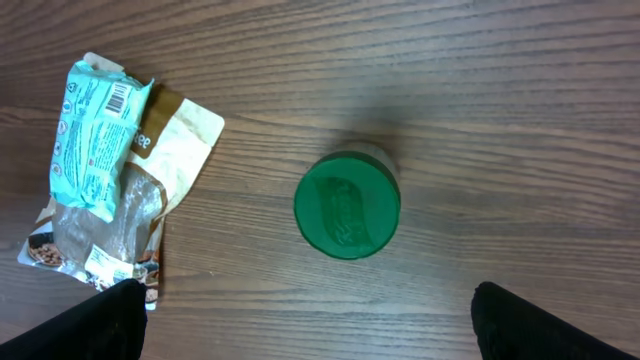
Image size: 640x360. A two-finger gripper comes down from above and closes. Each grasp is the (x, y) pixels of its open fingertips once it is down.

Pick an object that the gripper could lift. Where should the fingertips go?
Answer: [[295, 169], [409, 223]]

